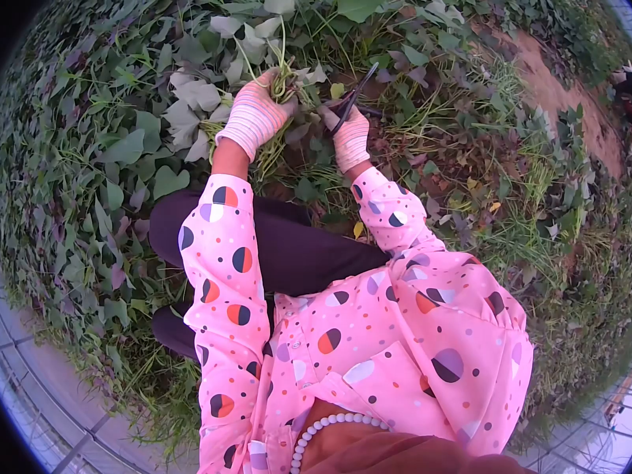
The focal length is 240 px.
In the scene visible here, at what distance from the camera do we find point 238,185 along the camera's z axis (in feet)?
0.92

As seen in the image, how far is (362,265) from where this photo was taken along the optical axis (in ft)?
1.45

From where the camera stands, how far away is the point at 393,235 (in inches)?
16.19

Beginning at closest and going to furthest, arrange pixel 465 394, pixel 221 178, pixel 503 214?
pixel 465 394, pixel 221 178, pixel 503 214

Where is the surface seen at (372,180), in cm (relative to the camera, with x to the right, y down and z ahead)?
(9.8, -9.9, 41.1)

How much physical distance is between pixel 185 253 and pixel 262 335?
143 mm

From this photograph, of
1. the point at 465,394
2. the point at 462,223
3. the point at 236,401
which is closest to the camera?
the point at 465,394

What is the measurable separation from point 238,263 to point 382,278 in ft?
0.56

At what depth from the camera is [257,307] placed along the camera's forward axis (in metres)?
0.30

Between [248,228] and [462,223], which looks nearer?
[248,228]

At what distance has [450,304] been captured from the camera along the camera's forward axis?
184 millimetres

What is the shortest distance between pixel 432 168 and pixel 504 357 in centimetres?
58.9

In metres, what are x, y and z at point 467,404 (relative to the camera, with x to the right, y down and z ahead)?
(0.101, 0.118, 0.113)

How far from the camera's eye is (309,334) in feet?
0.91

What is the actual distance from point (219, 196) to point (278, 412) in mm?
246

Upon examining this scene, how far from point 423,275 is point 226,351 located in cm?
24.1

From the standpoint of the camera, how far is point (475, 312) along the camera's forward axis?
0.16 metres

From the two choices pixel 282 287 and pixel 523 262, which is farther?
pixel 523 262

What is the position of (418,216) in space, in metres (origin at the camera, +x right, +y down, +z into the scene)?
(0.182, -0.037, 0.404)

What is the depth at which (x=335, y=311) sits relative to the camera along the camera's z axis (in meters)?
0.28

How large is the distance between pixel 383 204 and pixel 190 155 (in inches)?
16.56

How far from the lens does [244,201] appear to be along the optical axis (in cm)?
28.6
